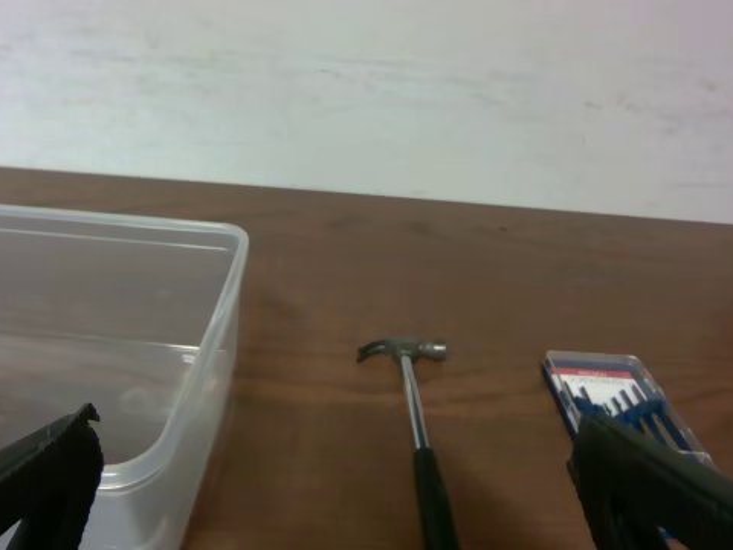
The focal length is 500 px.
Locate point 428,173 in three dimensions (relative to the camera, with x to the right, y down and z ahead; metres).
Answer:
(0.073, -0.122, 0.601)

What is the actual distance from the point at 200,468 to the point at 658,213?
61.8cm

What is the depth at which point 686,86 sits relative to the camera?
56.3cm

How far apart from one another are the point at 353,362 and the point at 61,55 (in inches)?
18.32

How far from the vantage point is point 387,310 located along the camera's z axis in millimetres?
417

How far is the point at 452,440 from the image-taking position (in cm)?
31.1

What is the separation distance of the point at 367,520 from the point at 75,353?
228mm

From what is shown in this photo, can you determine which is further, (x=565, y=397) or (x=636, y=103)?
(x=636, y=103)

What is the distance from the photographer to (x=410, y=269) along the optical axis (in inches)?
18.77

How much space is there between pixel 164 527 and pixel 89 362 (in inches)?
6.57

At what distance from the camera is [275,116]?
554mm

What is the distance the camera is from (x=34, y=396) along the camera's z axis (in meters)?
0.296

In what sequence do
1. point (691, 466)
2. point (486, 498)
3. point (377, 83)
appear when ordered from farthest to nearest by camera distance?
1. point (377, 83)
2. point (486, 498)
3. point (691, 466)

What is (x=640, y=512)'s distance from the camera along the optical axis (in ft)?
0.251

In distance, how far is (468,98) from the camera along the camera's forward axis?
55.8 cm

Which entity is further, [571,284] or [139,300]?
[571,284]

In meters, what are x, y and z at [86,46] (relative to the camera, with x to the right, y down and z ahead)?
(-0.301, -0.245, 0.507)

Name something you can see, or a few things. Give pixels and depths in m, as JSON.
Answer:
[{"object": "black-handled hammer", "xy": [416, 428], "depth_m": 0.314}]
